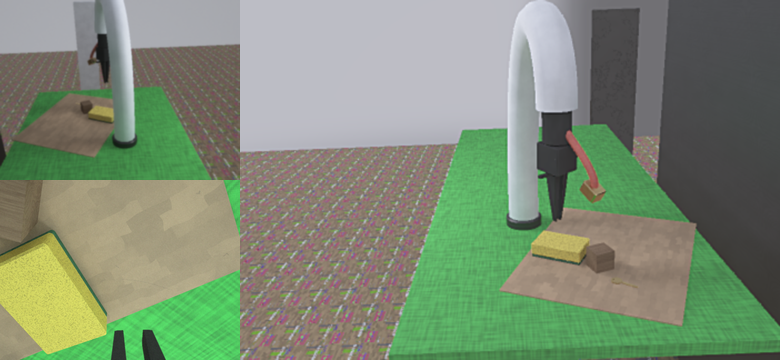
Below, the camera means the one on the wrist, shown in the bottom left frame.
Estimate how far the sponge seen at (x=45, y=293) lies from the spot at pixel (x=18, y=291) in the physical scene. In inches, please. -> 0.9
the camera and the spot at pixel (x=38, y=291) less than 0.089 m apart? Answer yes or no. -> No
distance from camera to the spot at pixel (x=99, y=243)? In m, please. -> 0.207
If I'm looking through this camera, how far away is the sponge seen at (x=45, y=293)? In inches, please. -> 7.7
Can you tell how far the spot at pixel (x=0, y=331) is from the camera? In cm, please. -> 25.9
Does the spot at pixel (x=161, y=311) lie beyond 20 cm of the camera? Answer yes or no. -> Yes
